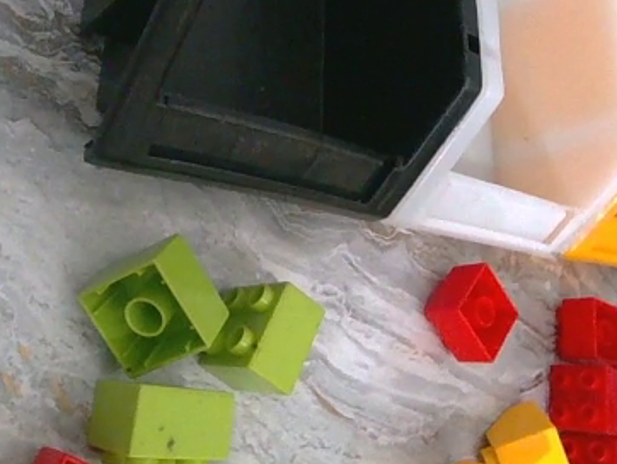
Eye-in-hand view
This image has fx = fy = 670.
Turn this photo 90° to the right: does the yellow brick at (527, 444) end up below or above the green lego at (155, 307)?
below

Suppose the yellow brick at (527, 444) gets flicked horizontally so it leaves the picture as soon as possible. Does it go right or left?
right

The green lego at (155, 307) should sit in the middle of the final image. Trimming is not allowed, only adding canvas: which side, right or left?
left

